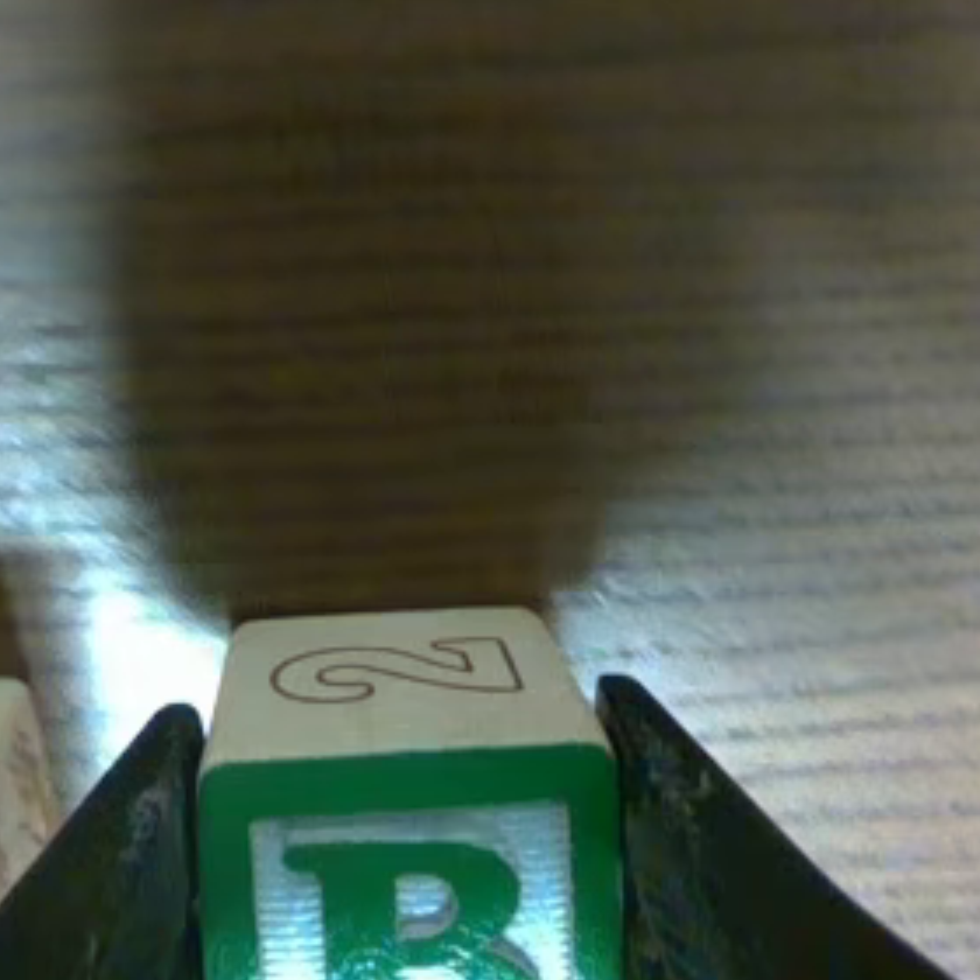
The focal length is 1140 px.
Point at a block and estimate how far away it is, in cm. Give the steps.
Pixel: (407, 838)
Endpoints: (197, 810), (617, 810)
Span in pixels = 617 - 197 = 420 px
Physical span: about 3.0 cm
Depth = focal length * physical span / span in pixels = 1140 * 3.0 / 420 = 8.1 cm
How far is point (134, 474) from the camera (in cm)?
10.6
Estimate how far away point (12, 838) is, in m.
0.10
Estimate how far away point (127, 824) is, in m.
0.07
